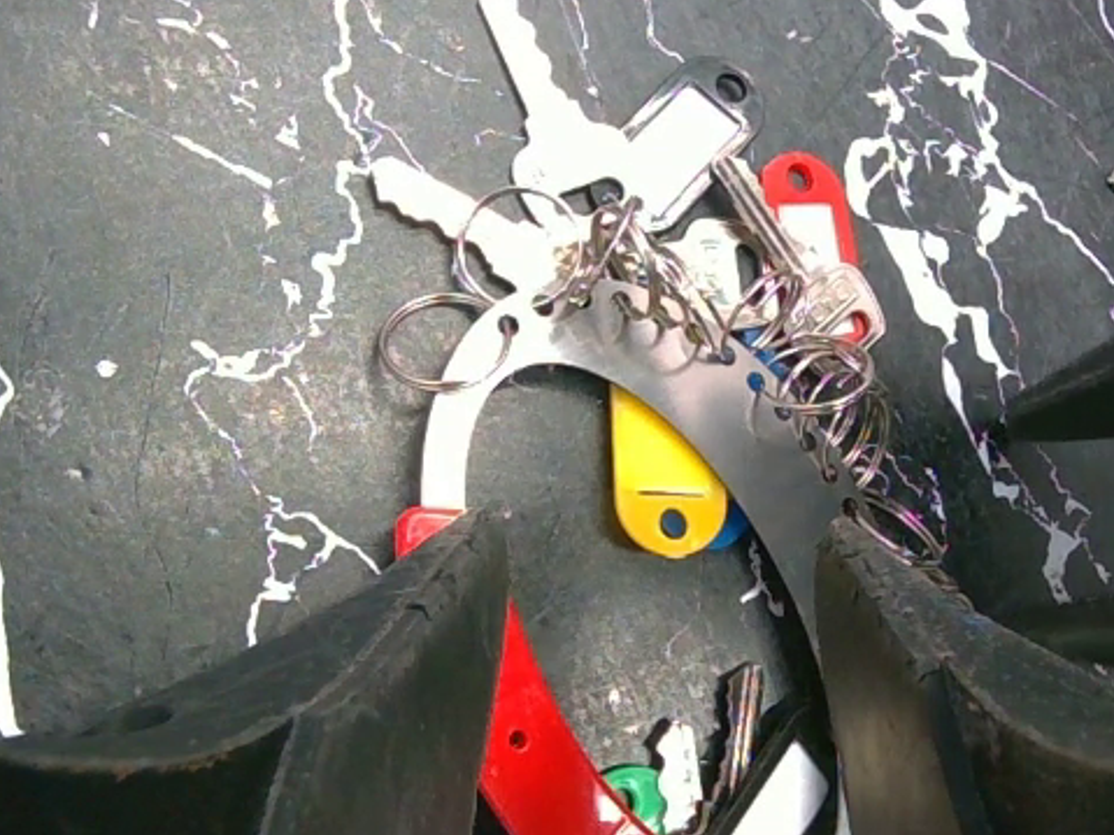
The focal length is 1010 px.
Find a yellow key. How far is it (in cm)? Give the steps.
Position in the image: (673, 498)
Opposite edges: (617, 508), (684, 440)
Span in the image = √((684 - 617)² + (508 - 440)²) = 95 px
Real span ≈ 1.8 cm
Depth = focal length · real span / span in the image = 1010 · 1.8 / 95 = 19.1 cm
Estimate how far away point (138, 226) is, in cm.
16.7
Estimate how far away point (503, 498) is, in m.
0.185
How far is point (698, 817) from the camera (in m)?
0.186
